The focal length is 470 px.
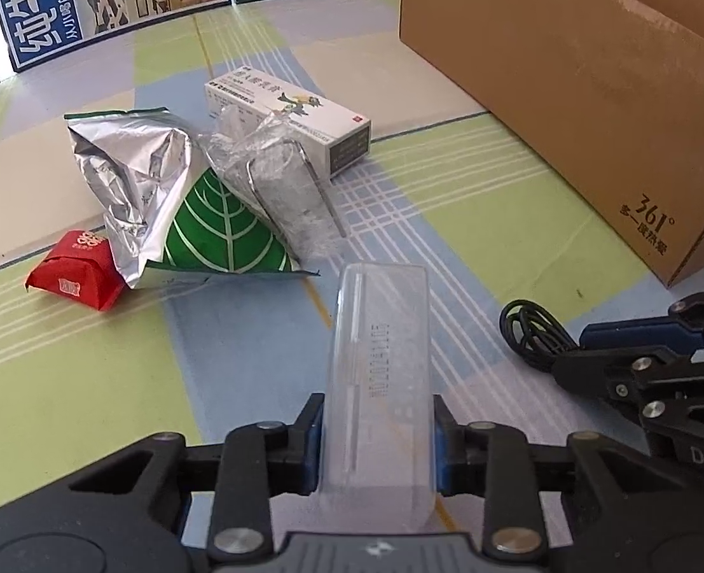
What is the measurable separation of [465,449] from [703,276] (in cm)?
22.5

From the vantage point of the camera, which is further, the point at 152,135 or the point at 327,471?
the point at 152,135

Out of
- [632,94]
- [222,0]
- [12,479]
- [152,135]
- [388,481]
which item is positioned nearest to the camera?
[388,481]

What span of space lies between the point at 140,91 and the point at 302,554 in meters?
0.403

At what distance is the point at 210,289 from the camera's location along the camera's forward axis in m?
0.225

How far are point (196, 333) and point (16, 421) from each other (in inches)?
4.00

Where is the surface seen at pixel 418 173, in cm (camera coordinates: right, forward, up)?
(4.0, 28.2, 6.9)

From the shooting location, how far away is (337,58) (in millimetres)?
385

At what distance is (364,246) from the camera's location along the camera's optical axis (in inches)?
9.58

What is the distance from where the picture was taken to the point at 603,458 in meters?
0.083

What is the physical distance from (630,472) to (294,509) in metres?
0.117

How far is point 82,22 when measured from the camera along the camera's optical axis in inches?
16.40

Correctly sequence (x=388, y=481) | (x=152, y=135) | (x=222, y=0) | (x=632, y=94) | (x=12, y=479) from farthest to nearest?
(x=222, y=0), (x=152, y=135), (x=632, y=94), (x=12, y=479), (x=388, y=481)

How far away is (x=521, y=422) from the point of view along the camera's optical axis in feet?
0.586

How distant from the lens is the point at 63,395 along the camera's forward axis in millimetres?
185

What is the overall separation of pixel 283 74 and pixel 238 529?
1.217 ft

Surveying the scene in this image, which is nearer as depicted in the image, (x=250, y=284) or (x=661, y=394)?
(x=661, y=394)

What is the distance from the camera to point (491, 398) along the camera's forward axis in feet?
0.612

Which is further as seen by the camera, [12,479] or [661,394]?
[12,479]

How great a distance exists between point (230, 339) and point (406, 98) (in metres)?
0.233

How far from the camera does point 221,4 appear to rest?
19.24 inches

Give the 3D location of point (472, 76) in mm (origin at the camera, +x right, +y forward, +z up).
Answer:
(90, 330, 161)

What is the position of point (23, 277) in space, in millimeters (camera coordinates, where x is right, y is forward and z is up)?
(-192, 229, 5)
